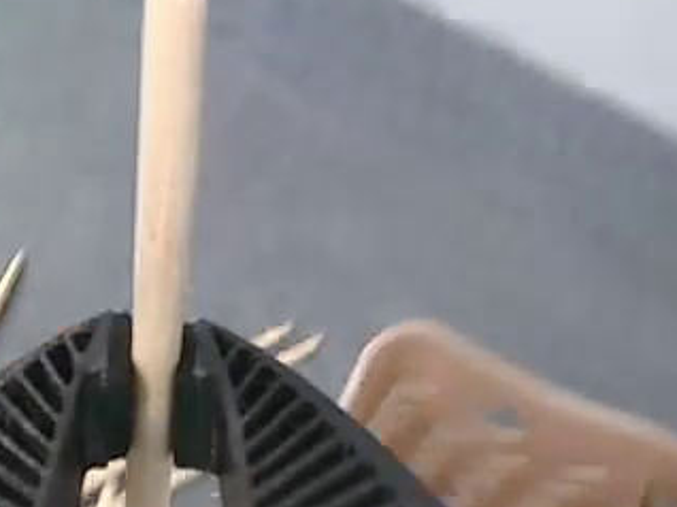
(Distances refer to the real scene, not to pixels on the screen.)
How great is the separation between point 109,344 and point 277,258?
0.977 ft

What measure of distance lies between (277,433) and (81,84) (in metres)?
0.368

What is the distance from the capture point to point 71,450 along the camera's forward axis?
0.107m

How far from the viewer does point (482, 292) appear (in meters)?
0.428

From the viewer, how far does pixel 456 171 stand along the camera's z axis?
45.6 cm

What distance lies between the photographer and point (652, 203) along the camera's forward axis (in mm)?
465

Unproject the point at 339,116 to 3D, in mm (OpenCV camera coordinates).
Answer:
(1, -66, 459)

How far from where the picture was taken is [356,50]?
48.1 cm

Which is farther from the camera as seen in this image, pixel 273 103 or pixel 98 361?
pixel 273 103

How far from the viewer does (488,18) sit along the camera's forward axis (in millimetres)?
491

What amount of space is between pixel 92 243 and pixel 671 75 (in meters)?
0.279

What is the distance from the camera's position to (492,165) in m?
0.461

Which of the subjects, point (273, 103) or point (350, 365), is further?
point (273, 103)

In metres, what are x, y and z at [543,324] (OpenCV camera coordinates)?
(0.087, 0.030, 0.426)

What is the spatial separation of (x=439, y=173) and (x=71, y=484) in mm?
361

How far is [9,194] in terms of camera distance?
410 millimetres

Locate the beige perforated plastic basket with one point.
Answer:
[467,414]

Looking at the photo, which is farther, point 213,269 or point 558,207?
point 558,207
